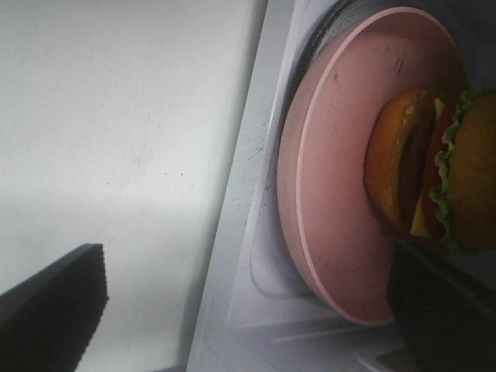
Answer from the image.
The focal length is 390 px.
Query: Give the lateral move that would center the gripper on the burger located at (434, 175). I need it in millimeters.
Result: 118 millimeters right
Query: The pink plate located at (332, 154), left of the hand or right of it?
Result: Right
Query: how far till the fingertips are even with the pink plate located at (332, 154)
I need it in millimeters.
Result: 153 millimeters
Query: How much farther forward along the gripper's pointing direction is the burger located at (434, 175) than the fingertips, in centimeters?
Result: 12.1 centimeters
